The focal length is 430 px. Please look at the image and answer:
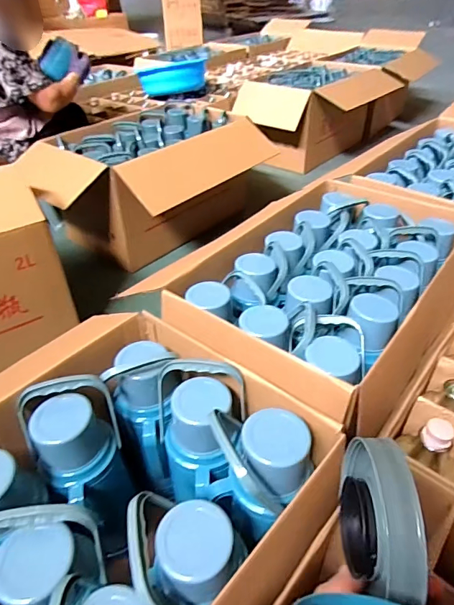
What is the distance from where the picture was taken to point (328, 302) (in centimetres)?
85.3

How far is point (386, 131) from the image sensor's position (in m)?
2.599

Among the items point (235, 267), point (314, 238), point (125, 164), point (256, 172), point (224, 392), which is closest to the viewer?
point (224, 392)

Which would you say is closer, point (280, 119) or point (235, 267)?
point (235, 267)

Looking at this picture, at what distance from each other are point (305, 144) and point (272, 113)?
0.217 meters

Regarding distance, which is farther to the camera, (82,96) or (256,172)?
(82,96)

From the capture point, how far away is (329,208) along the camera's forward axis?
1.108 m

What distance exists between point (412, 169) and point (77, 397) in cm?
116.5

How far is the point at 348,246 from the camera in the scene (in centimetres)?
96.4

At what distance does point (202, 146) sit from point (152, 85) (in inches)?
34.01

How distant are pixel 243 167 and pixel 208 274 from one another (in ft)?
2.513

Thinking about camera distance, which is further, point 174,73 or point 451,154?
point 174,73

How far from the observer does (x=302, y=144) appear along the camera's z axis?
2072mm

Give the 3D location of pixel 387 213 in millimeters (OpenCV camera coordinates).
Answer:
(398, -220, 1062)

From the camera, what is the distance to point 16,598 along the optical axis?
476 mm

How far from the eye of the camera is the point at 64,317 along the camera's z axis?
118.1cm

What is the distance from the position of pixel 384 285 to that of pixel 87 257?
1156 millimetres

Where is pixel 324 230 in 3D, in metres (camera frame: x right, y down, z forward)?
(0.239, -0.177, 1.051)

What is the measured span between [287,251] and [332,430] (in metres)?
0.486

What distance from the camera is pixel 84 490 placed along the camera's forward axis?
2.102 feet

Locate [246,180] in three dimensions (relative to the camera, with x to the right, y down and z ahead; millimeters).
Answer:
(83, -514, 1809)

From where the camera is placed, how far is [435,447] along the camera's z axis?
0.625 m

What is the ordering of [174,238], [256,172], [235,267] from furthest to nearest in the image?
[256,172], [174,238], [235,267]
